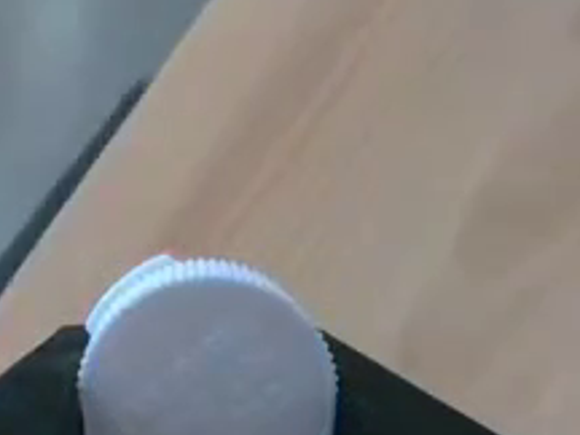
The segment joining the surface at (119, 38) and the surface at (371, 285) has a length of 119.7 cm.
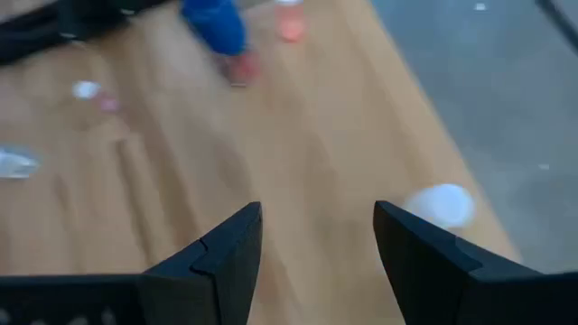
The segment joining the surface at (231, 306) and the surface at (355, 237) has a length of 21.2 cm.
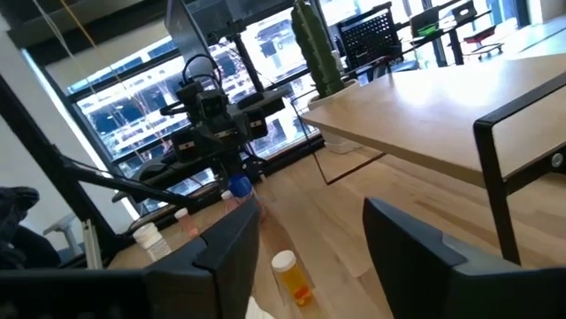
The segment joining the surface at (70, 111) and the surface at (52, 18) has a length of 81.1 cm.
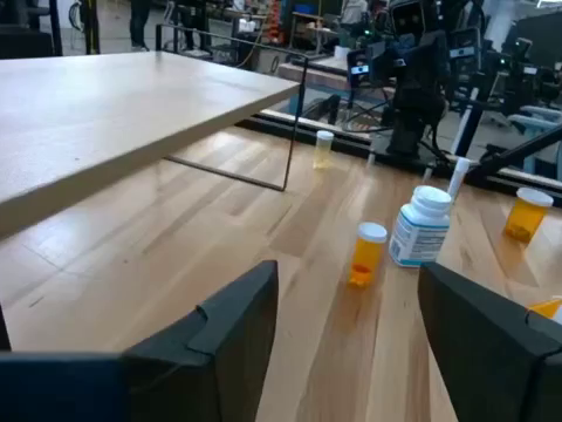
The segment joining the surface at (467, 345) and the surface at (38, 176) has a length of 16.8 cm.
